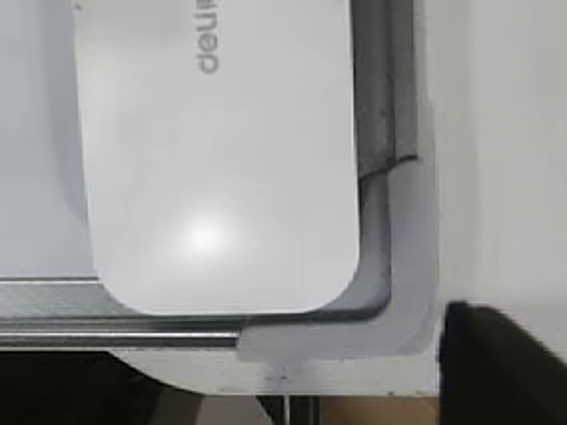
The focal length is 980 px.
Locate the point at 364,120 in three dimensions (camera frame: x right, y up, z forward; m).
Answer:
(0.020, 0.023, 0.243)

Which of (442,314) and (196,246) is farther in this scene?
(442,314)

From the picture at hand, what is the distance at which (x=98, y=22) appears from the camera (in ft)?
0.702

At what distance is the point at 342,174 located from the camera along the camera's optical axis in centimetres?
21.8

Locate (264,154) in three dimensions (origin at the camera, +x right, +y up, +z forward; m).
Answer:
(-0.004, 0.013, 0.217)

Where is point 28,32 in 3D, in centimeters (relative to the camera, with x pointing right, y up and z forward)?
(-6.6, 4.7, 24.7)

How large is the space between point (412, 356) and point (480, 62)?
79 mm

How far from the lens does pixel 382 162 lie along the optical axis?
24.5cm

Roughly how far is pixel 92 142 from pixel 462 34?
0.100 meters

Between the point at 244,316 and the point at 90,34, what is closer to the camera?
the point at 90,34

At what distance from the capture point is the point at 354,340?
248 millimetres

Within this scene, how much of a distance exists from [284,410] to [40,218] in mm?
94

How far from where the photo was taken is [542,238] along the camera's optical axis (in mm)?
262

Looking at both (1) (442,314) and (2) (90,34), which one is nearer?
(2) (90,34)

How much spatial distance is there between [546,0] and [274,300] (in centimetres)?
10.3

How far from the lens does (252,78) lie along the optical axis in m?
0.214

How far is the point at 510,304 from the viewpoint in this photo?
10.43 inches

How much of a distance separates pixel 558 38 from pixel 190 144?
0.101 metres

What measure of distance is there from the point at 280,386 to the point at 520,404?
0.176m

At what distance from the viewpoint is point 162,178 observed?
21.9 cm

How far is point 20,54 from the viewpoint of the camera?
248 millimetres
